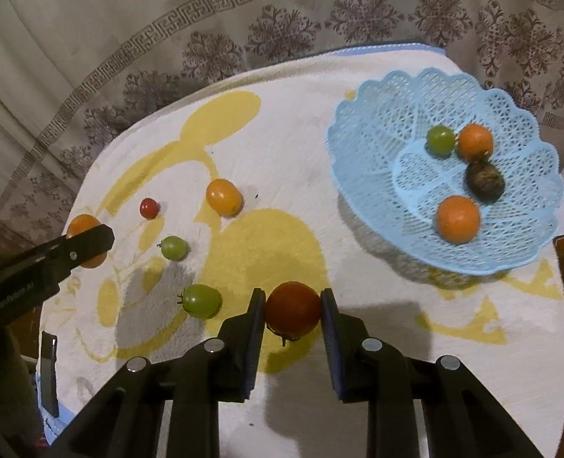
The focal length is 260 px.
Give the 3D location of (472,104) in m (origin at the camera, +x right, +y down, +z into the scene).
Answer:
(0.197, -0.131, 0.193)

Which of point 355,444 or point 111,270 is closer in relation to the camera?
point 355,444

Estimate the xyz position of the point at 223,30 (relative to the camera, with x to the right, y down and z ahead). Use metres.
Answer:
(-0.114, -0.374, 0.372)

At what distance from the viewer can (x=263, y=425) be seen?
17.2cm

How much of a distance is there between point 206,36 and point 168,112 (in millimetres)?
174

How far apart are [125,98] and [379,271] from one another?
64.5 cm

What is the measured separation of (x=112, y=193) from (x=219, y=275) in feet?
0.997

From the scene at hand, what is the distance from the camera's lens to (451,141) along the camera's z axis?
0.637 feet

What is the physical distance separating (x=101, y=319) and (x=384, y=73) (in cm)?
51.7

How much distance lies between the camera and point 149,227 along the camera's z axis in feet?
1.070

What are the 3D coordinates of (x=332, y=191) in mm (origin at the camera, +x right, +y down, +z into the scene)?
(48, -36, 243)

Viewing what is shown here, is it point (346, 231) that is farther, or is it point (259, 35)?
point (259, 35)

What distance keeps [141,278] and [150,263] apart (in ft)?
0.076

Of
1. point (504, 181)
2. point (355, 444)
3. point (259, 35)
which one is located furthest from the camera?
point (259, 35)

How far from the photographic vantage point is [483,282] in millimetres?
155

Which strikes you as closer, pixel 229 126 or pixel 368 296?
pixel 368 296

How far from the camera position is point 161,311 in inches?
10.19

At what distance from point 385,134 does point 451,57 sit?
373 millimetres

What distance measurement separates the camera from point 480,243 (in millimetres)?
159

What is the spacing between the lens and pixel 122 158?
17.25 inches

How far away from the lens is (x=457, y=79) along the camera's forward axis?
0.620 ft

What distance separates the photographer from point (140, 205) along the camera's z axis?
32.1cm

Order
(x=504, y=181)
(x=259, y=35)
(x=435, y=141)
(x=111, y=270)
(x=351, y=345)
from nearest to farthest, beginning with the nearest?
(x=351, y=345) → (x=504, y=181) → (x=435, y=141) → (x=111, y=270) → (x=259, y=35)
